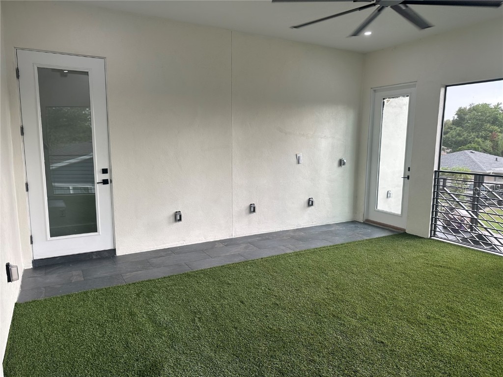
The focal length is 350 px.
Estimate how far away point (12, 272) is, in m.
2.849
